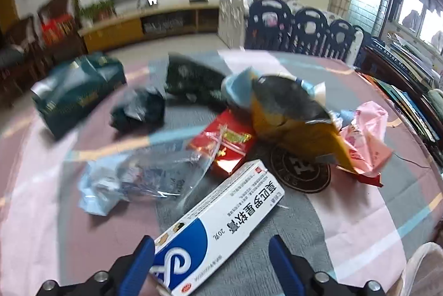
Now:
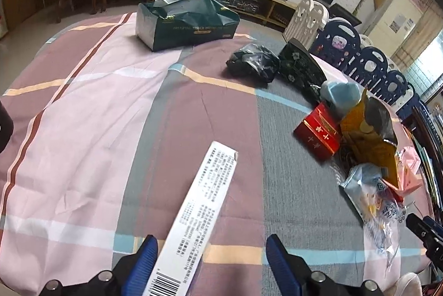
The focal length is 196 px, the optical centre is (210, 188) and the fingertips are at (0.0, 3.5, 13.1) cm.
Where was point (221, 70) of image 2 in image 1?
[114, 132]
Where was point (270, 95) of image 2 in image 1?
[167, 134]
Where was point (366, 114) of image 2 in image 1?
[260, 106]
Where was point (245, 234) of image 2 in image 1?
out of view
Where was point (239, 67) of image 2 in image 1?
[124, 122]
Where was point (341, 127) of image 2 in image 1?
[254, 129]
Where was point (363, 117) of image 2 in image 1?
[261, 109]
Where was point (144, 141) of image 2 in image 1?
[60, 244]
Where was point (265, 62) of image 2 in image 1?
[145, 103]
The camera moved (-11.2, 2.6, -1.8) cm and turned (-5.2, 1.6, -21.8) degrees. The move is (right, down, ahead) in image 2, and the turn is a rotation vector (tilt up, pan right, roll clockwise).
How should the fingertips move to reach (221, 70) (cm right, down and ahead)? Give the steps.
Match in image 1: (114, 132)
Lens distortion: too large to triangulate
Depth ≈ 24.1 cm
Right of the camera ≈ 1.5 cm
Down from the camera ≈ -16.6 cm
From the fingertips = (right, down, depth) - fingertips = (1.5, -16.6, 24.1) - (0.0, 3.5, 13.1) = (1.5, -20.1, 11.0) cm
Between the fingers? no
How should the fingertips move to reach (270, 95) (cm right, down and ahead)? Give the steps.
Match in image 1: (167, 134)
Lens distortion: too large to triangulate
Depth ≈ 24.4 cm
Right of the camera ≈ 8.5 cm
Down from the camera ≈ -13.1 cm
From the fingertips = (right, down, depth) - fingertips = (8.5, -13.1, 24.4) - (0.0, 3.5, 13.1) = (8.5, -16.6, 11.3) cm
Between the fingers? no
